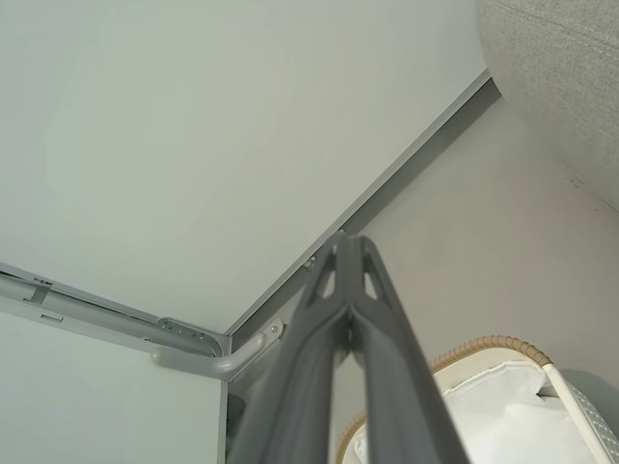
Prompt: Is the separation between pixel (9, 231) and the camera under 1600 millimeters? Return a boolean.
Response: True

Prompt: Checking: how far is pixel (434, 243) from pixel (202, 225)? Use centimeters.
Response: Around 47.2 centimeters.

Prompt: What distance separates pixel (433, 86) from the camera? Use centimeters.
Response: Around 72.1 centimeters.

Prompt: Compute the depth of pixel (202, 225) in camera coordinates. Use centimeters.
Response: Around 86.8 centimeters.

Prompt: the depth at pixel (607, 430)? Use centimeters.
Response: Around 36.1 centimeters.

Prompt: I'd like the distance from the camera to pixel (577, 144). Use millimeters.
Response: Around 299 millimeters.

